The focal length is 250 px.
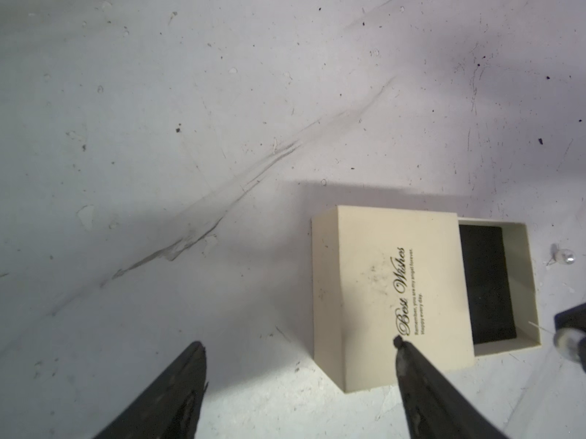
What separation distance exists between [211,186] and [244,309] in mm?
65

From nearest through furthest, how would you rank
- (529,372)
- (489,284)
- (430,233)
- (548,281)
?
(430,233) < (489,284) < (529,372) < (548,281)

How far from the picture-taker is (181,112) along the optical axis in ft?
0.457

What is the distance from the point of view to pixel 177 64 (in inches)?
5.60

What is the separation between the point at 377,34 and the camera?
18.7 centimetres

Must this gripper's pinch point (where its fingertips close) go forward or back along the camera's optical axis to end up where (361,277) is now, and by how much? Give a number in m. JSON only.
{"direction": "forward", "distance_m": 0.023}

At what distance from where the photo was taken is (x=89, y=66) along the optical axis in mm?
130

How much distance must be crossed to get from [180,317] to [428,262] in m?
0.132

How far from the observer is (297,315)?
142mm

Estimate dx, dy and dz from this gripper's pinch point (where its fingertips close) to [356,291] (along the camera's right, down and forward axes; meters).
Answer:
(0.026, -0.017, 0.021)

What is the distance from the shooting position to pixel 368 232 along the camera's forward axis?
123 millimetres

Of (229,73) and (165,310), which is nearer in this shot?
(165,310)

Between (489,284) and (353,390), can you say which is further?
(489,284)

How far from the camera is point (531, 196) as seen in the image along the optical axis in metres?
0.214

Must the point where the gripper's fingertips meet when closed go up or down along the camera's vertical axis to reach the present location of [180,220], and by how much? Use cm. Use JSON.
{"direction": "up", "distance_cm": 4.9}

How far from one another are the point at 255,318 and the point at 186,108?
0.115 m

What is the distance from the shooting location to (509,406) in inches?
6.90

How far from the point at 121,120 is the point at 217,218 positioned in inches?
2.62

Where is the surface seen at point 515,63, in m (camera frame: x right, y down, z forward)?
(0.226, -0.148, 0.236)

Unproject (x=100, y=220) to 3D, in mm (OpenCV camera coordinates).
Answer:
(-92, 0, 123)

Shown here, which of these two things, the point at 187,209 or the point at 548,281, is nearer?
the point at 187,209

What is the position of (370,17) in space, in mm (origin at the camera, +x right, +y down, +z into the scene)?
(60, -148, 188)

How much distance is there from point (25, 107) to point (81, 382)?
12.1cm

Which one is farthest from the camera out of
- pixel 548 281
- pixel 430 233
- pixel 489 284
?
pixel 548 281

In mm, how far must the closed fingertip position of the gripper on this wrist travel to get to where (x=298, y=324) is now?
47

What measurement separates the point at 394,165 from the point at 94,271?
183mm

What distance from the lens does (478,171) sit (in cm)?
19.8
